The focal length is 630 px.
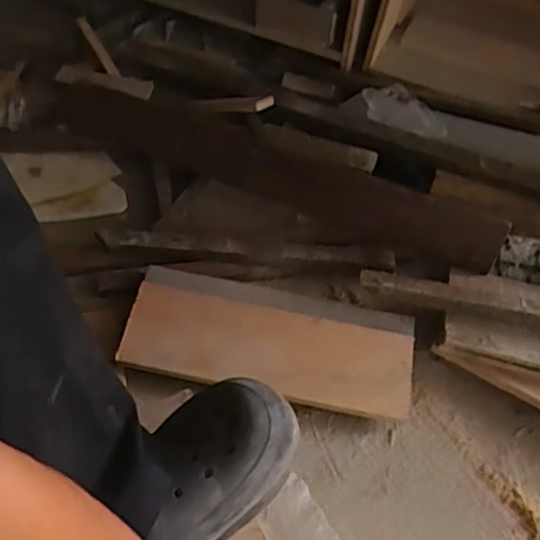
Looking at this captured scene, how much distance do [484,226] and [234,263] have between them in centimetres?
34.3

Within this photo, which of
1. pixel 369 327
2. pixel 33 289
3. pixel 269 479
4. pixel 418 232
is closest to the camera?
pixel 33 289

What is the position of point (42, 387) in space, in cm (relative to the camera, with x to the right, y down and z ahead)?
(-14.0, 7.2, 38.3)

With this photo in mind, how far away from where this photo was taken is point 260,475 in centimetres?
50.5

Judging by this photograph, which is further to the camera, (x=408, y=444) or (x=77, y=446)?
(x=408, y=444)

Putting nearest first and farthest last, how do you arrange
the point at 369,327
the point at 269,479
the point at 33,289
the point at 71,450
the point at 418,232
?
the point at 33,289
the point at 71,450
the point at 269,479
the point at 369,327
the point at 418,232

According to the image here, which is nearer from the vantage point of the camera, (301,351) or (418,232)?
(301,351)

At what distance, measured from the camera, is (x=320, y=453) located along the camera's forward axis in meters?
0.74

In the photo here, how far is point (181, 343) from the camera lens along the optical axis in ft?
2.48

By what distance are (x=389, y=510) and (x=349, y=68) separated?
0.80 meters

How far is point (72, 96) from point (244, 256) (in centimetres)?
36.3

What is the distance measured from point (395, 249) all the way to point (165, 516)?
0.55m

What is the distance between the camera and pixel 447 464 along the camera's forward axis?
74.2 cm

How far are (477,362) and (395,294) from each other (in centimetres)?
13.1

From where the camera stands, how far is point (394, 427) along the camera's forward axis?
2.502 feet

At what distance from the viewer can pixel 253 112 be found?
40.88 inches

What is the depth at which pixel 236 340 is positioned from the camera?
76.0 cm

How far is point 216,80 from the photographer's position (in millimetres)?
1169

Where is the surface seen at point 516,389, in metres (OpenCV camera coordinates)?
(0.302, 0.146, 0.777)

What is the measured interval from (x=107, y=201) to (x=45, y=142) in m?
0.16

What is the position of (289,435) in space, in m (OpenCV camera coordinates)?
(0.016, 0.136, 0.517)

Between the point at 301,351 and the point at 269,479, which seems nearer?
the point at 269,479

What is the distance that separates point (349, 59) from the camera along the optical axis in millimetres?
1162
